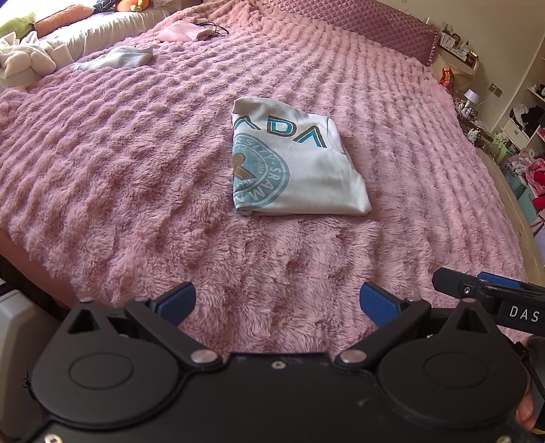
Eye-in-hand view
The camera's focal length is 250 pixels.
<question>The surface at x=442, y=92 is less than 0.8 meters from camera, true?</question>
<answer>nope</answer>
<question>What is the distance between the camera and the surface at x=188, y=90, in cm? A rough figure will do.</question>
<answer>Its depth is about 62 centimeters.</answer>
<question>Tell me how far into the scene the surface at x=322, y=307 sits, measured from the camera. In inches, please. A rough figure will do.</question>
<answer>I'd say 13 inches.</answer>
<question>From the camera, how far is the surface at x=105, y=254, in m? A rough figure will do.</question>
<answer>Around 0.30 meters.</answer>
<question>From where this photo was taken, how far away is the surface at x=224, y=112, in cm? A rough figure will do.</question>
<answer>Depth: 58 centimeters.</answer>
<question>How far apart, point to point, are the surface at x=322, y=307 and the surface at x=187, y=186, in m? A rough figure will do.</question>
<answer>~0.29 meters</answer>
